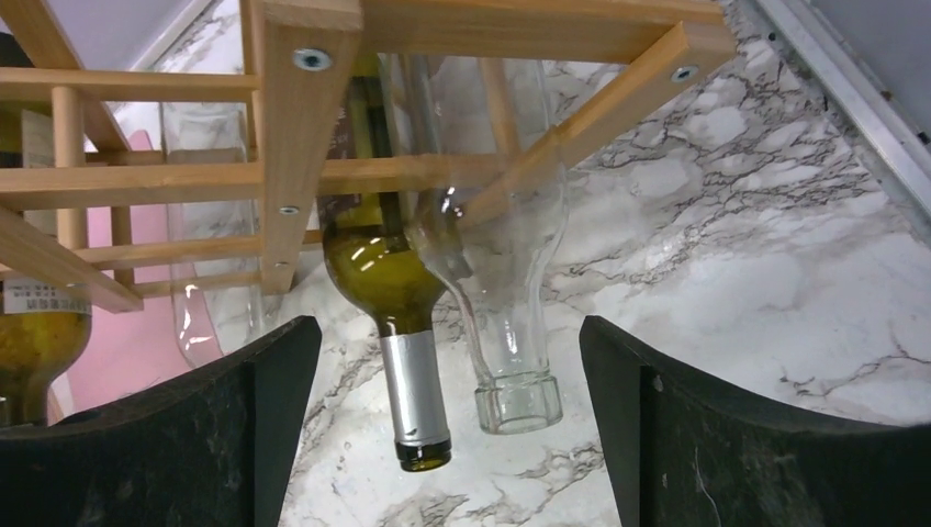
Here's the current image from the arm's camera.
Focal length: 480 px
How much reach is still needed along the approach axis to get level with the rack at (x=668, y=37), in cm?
The rack at (x=668, y=37): 5 cm.
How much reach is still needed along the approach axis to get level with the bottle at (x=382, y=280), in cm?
The bottle at (x=382, y=280): 7 cm.
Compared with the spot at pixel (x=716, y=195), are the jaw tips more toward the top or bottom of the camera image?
The jaw tips are closer to the bottom edge than the spot at pixel (x=716, y=195).
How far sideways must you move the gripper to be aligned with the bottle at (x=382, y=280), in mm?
Estimate: 38 mm to the left.
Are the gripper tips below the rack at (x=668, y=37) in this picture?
Yes.
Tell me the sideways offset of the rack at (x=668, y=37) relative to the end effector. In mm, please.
59 mm to the right, roughly.
